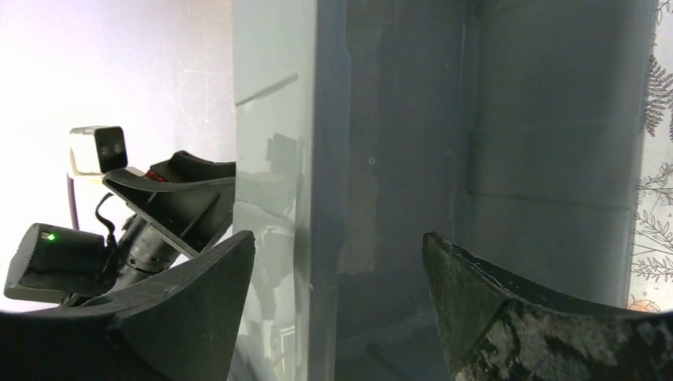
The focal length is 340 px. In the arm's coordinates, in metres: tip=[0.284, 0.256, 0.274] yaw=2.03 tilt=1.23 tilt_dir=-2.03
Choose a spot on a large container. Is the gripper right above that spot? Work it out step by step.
Large container: at (365, 126)
Going straight down, the gripper lands at: (337, 236)
Error right in the image ≈ -0.128 m (measured parallel to the ground, though from here the point appears right of the landing spot)
Error up in the image ≈ 0.075 m
Image right, in the arm's axes = (cos(yaw), sin(yaw)) = (cos(2.03), sin(2.03)) = (-0.443, 0.896)
Image up, in the arm's axes = (-sin(yaw), cos(yaw)) = (-0.896, -0.443)
Move = error right · image right + error up · image up = -0.128 · (-0.443, 0.896) + 0.075 · (-0.896, -0.443) = (-0.010, -0.148) m
Goal = tip + move = (0.284, 0.256) + (-0.010, -0.148) = (0.274, 0.108) m
Length of the move = √((-0.010)² + (-0.148)²) = 0.148 m
Lined up (within 0.02 m)? 0.148 ≥ 0.02, so no
